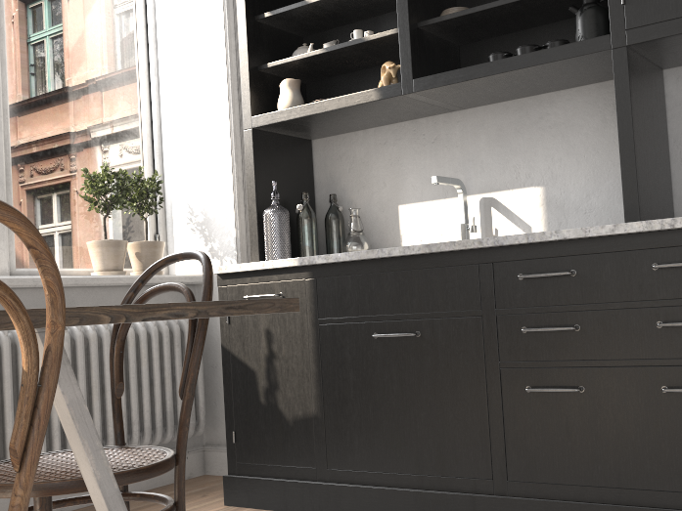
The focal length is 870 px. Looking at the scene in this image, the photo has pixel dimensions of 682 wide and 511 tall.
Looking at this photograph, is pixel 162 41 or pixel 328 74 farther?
pixel 162 41

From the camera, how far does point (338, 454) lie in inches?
123

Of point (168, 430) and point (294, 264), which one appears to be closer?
point (294, 264)

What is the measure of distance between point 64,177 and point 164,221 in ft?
1.87

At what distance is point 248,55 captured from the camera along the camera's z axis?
3.69 metres

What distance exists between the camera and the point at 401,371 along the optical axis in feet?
9.77

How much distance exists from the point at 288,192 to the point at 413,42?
3.08 ft

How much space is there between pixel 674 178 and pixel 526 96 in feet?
2.16

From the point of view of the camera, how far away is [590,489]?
2.57m

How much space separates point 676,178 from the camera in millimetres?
3019

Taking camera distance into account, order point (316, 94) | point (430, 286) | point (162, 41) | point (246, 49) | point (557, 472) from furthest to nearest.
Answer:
1. point (162, 41)
2. point (316, 94)
3. point (246, 49)
4. point (430, 286)
5. point (557, 472)

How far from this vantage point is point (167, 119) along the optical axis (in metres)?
4.38

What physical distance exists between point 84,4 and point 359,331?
220cm

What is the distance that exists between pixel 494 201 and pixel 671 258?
1085 millimetres

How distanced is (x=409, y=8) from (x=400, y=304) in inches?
43.9

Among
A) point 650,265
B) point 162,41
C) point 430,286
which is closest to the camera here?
point 650,265

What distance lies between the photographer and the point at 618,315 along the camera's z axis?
8.28 ft

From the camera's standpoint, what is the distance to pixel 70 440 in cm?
155

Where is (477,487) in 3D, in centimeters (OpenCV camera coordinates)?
(45, 75, 280)

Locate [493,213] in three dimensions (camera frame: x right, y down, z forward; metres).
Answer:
(0.61, -0.17, 3.45)

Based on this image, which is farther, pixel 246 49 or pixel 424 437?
pixel 246 49

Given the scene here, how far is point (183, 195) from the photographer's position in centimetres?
430

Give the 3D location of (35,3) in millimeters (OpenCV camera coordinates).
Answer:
(-1352, -1120, 3943)
